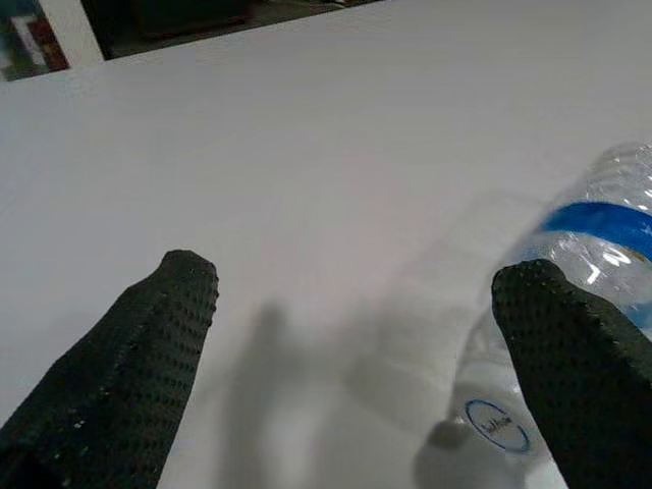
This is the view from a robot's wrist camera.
[request] Estimate the distance that separates the surface at (261, 358) and the surface at (152, 442). Give it in inches. Reply in plain English.
[reply] The real-world distance between the surface at (261, 358) and the surface at (152, 442) is approximately 3.6 in.
[request] How far does the camera sit from the surface at (573, 363), in inches? Reply in plain English.
[reply] The surface at (573, 363) sits 2.9 in from the camera.
[request] Tell me how far into the scene the surface at (261, 358) sits, measured from the camera. Give it in inches. Reply in plain English.
[reply] The surface at (261, 358) sits 6.2 in from the camera.
